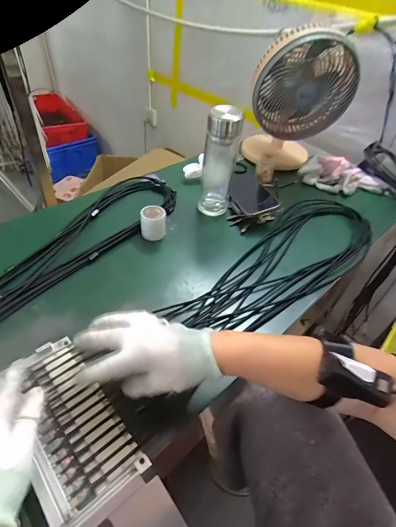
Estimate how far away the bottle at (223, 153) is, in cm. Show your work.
Edge pixels: (227, 105), (213, 216)
Physical span ≈ 23.0 cm
Apparent span = sqrt((227 - 213)^2 + (216 - 105)^2) = 112 px
Focal length ≈ 310 px
Depth = focal length * physical span / apparent span = 310 * 23.0 / 112 = 63.7 cm
